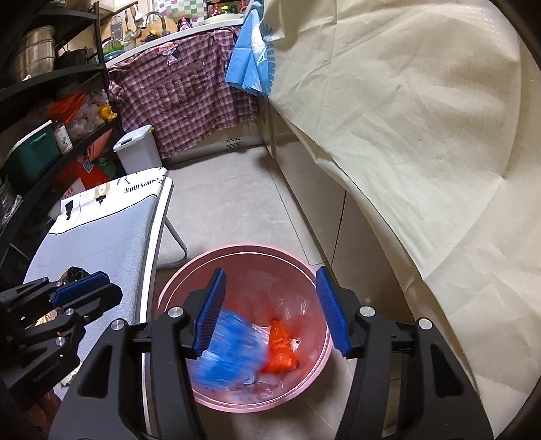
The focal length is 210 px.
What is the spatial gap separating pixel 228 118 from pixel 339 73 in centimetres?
102.5

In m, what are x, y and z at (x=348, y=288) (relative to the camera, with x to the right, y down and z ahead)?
(0.162, 0.137, 0.394)

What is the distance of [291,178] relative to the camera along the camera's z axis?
2.272 ft

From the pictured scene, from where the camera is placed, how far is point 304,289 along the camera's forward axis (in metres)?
0.310

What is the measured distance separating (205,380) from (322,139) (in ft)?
1.127

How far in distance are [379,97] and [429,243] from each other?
10.6 cm

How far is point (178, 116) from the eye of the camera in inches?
38.16

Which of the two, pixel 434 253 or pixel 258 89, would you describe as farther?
pixel 258 89

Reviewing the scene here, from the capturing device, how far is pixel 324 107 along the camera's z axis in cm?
20.0

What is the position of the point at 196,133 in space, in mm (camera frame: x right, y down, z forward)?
(-422, -506, 1063)

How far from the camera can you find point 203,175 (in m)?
1.073

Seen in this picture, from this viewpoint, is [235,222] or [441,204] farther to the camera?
[235,222]

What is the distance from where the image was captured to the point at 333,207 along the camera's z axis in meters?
0.391

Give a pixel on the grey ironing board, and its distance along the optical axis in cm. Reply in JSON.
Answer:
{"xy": [101, 244], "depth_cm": 30.9}

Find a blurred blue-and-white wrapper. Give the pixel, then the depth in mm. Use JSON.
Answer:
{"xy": [229, 352], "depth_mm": 253}

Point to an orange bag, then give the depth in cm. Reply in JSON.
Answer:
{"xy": [282, 349], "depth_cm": 33.2}

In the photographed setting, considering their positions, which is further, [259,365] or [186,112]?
[186,112]

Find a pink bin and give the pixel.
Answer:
[314, 355]

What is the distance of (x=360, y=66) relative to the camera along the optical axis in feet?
0.415

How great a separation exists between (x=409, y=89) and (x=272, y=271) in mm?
316

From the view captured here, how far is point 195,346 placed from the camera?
6.2 centimetres
